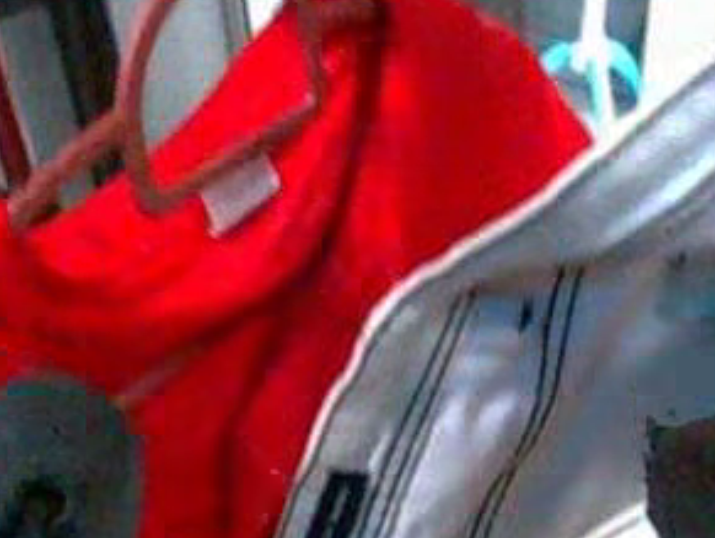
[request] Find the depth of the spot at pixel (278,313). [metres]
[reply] 0.311
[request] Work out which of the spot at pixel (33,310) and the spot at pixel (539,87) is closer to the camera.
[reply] spot at pixel (33,310)
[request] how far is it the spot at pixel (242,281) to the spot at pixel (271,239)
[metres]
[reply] 0.017
